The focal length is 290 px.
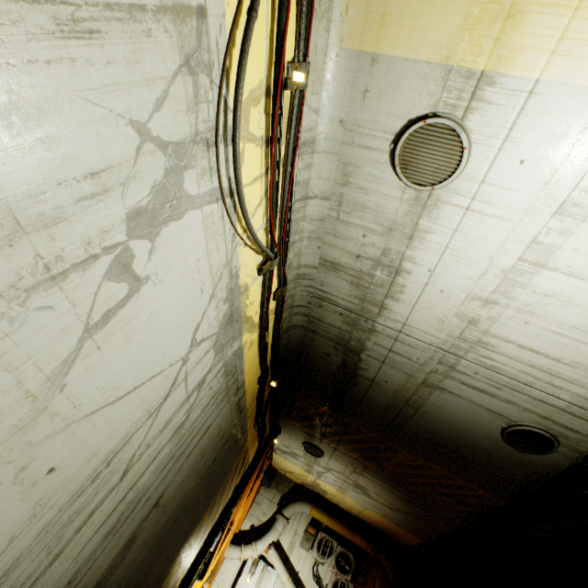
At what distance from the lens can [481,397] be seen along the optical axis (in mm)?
5359

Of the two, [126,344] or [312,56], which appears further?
[312,56]

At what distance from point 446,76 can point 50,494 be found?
5.03 m

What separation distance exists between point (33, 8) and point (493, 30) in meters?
3.43

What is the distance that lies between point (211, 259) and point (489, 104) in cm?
318

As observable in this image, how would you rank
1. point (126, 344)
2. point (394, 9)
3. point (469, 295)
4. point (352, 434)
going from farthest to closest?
point (352, 434) → point (469, 295) → point (394, 9) → point (126, 344)

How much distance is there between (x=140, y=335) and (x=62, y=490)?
1290mm

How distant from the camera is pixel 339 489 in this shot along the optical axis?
463 inches

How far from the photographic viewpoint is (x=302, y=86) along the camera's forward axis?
118 inches

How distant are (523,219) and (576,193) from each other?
0.48 meters

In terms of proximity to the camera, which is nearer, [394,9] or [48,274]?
[48,274]

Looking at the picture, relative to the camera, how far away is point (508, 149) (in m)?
3.10

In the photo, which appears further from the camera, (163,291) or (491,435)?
(491,435)

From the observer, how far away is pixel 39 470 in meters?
2.00

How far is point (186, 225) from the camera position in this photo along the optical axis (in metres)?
2.39

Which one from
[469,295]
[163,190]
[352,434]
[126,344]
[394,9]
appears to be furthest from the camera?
[352,434]

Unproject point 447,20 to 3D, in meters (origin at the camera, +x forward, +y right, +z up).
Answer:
(2.74, 1.43, 2.54)

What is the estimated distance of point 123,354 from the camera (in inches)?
90.4

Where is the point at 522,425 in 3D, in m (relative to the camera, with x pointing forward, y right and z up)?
(5.26, 4.09, -2.36)

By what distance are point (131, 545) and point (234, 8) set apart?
18.4 feet

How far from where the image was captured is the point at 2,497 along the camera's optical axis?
182 centimetres

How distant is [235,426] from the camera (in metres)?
5.89

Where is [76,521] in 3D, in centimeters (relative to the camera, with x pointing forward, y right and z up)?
(255, -189, -197)
